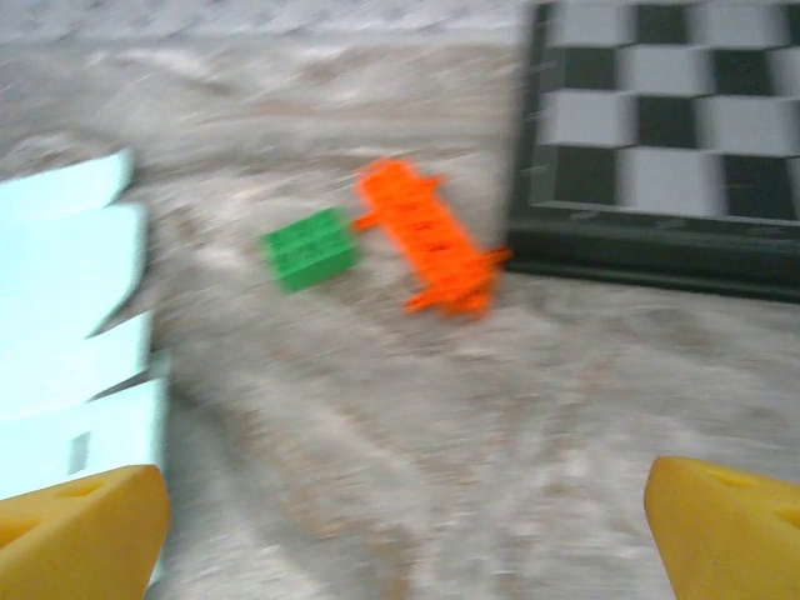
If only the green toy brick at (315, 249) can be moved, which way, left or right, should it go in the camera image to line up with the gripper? right
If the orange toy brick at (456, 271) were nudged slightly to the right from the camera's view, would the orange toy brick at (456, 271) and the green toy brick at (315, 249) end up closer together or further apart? further apart
